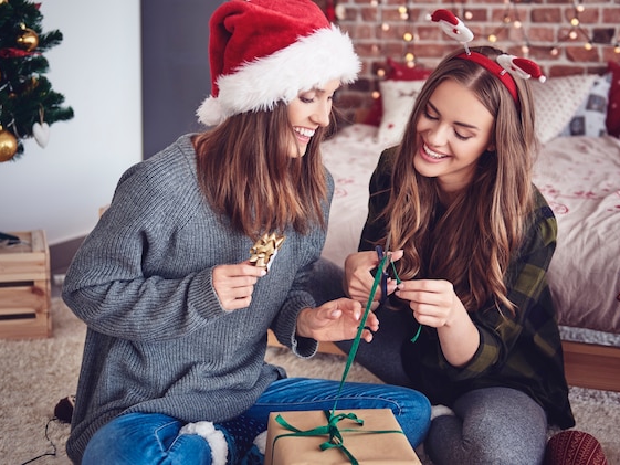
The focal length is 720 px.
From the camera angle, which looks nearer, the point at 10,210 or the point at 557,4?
the point at 10,210

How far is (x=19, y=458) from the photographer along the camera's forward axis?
63.8 inches

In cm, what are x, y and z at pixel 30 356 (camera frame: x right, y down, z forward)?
(-83, 37, 213)

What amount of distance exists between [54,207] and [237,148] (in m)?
1.78

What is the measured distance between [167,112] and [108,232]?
2.14 meters

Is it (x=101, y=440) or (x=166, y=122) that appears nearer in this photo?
(x=101, y=440)

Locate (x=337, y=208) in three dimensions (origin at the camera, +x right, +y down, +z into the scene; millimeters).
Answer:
(85, -75, 2237)

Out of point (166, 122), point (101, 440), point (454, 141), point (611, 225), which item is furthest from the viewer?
point (166, 122)

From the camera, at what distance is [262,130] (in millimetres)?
1342

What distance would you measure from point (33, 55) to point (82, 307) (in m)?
1.20

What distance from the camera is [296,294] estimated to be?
156 centimetres

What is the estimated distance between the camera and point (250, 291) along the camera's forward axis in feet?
4.20

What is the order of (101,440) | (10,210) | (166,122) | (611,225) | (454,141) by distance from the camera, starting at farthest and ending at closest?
1. (166,122)
2. (10,210)
3. (611,225)
4. (454,141)
5. (101,440)

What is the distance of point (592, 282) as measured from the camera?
1872mm

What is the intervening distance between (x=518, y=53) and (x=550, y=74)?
200 mm

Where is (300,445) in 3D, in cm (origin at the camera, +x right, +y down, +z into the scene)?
(-2, 34, 115)

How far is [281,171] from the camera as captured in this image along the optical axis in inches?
54.2

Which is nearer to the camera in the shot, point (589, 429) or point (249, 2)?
point (249, 2)

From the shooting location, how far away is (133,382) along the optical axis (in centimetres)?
138

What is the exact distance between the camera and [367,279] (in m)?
1.51

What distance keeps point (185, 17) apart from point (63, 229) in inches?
43.7

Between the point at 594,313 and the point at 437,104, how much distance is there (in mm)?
736

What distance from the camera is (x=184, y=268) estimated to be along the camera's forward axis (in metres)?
1.39
